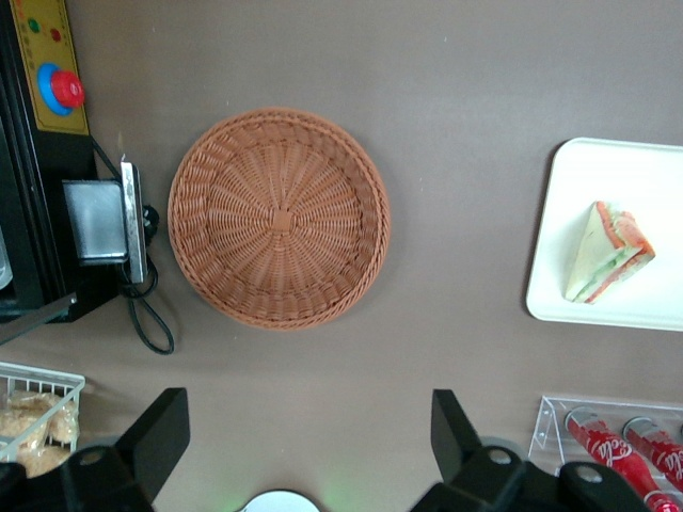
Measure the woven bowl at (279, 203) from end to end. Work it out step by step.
True size ≈ 28.9 cm
Endpoints: (279, 109), (279, 329)
Size in the image = 329 − 109 = 220 px
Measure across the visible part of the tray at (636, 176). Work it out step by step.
True size ≈ 26.8 cm
Endpoints: (603, 324), (618, 141)
Size in the image = √((618 − 603)² + (324 − 141)²) = 184 px
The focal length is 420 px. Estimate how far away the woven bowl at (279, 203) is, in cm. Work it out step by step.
Distance from the camera = focal length × true size / size in the image = 420 × 28.9 / 220 = 55.2 cm
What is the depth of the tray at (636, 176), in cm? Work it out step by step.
Distance from the camera = focal length × true size / size in the image = 420 × 26.8 / 184 = 61.2 cm
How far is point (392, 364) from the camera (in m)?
0.65
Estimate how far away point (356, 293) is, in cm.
56.1
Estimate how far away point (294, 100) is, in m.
0.56
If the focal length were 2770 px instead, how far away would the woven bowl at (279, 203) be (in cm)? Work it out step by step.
Distance from the camera = focal length × true size / size in the image = 2770 × 28.9 / 220 = 363.9 cm
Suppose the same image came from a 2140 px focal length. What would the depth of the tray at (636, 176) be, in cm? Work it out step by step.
Distance from the camera = focal length × true size / size in the image = 2140 × 26.8 / 184 = 311.7 cm
